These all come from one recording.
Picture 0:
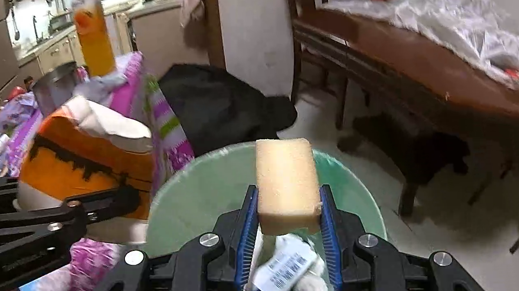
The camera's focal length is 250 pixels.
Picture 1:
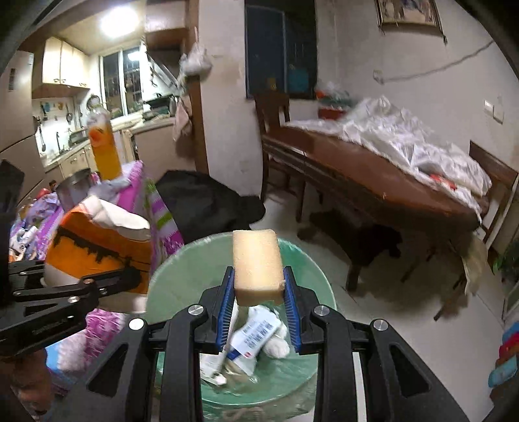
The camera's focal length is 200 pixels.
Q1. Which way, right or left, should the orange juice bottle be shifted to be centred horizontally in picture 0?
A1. right

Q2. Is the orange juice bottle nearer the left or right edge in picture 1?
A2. left

